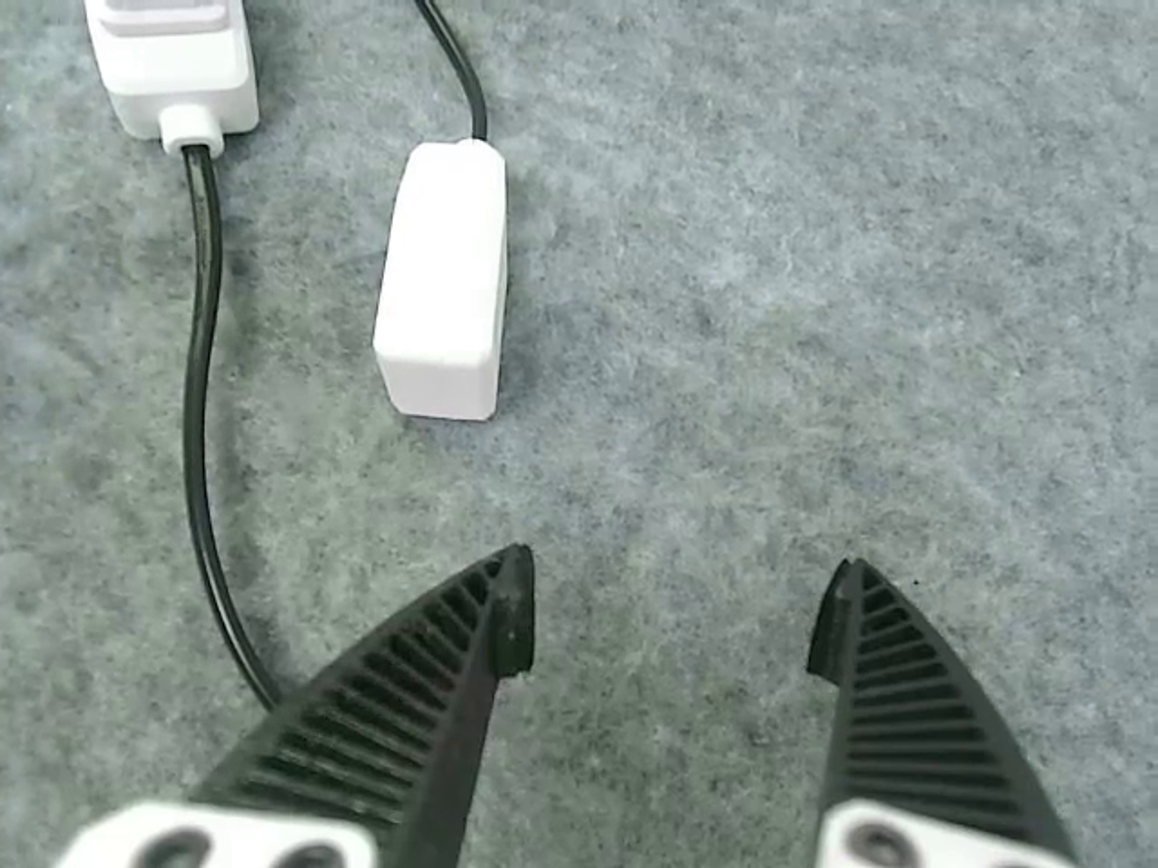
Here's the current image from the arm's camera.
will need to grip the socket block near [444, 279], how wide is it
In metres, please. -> 0.023 metres
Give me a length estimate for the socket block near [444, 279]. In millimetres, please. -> 56 millimetres
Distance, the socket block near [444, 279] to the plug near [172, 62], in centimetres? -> 7.8 centimetres
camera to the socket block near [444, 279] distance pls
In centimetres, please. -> 15.3 centimetres
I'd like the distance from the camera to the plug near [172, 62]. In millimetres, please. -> 169 millimetres
